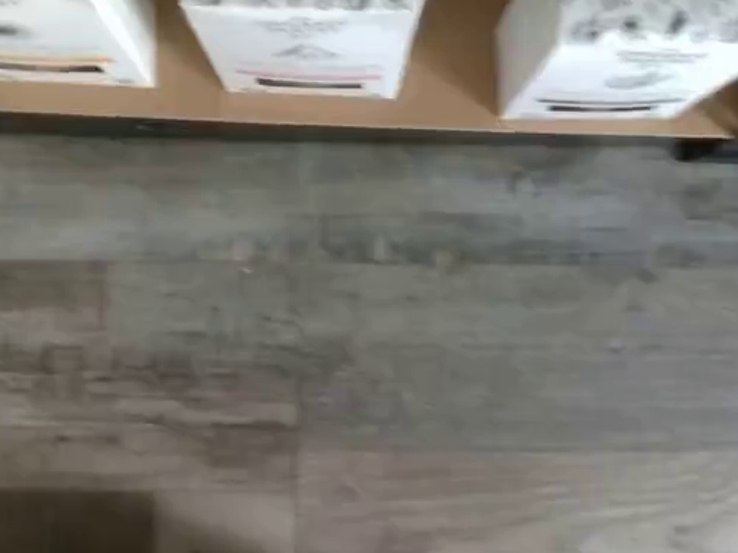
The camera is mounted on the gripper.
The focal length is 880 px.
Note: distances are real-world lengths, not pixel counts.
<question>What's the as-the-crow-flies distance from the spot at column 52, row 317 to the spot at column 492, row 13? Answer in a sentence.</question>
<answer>I'd say 15.7 in.</answer>
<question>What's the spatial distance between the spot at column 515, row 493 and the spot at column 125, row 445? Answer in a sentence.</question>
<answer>It comes to 11.8 in.</answer>
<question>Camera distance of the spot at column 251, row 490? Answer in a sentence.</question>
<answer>The spot at column 251, row 490 sits about 26.5 in away.</answer>
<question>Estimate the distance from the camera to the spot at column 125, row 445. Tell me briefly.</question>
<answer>Approximately 26.5 in.</answer>
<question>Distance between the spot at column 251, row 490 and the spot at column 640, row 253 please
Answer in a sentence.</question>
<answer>My estimate is 13.9 in.</answer>
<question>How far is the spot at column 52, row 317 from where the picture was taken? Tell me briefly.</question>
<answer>26.7 in or so.</answer>
